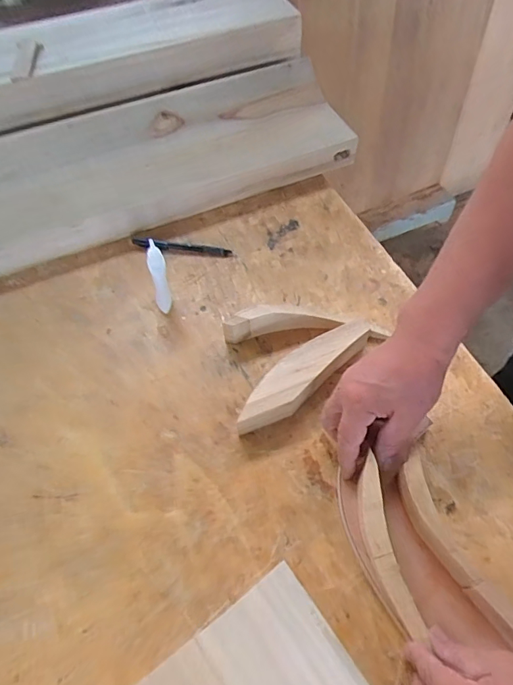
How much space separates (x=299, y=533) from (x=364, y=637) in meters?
0.10

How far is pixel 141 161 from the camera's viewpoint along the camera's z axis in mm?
671

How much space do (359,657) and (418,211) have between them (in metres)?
1.62

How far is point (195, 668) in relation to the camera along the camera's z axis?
13.71 inches

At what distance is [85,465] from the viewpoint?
1.569 ft

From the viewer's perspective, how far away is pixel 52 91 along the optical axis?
0.68 meters

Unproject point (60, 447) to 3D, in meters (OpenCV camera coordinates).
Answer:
(-0.213, 0.114, 0.490)

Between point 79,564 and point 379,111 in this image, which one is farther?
point 379,111

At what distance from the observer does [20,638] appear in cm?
40.0

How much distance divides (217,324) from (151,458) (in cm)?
17.8

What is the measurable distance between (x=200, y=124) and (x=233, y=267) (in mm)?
259

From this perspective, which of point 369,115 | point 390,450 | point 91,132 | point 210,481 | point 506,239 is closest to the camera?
point 506,239

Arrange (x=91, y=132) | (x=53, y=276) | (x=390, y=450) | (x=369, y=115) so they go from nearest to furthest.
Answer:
(x=390, y=450)
(x=53, y=276)
(x=91, y=132)
(x=369, y=115)

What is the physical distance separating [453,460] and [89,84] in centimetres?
72.8

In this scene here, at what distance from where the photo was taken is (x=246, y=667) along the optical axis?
346 mm

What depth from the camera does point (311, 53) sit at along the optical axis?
1213 millimetres

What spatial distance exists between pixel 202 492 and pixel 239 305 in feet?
0.76

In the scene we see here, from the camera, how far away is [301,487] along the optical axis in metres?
0.46

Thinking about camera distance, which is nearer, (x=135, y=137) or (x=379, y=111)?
(x=135, y=137)

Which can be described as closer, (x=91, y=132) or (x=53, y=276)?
(x=53, y=276)

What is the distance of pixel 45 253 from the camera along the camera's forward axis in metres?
0.63

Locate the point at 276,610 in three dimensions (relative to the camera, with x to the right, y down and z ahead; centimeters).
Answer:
(1.6, 20.9, 35.3)

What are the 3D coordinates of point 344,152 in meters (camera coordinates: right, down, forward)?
(0.138, -0.296, 0.706)
